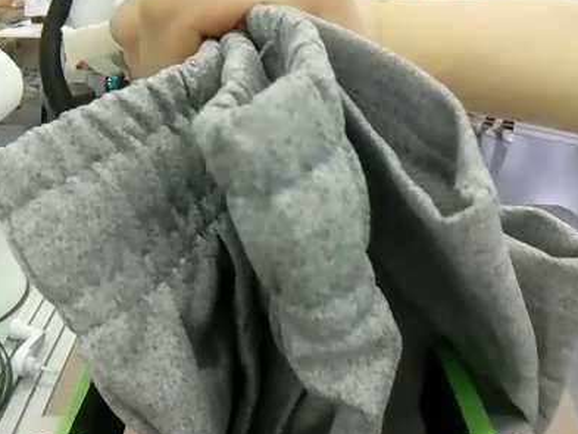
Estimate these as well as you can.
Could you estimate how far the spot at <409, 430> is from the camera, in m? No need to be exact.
0.13 metres

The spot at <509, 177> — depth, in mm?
3288 millimetres

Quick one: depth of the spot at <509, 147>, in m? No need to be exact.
3.79 metres

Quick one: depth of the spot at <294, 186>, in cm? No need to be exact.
8 centimetres

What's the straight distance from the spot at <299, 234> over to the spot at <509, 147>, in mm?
4103 millimetres

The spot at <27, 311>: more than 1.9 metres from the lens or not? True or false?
false

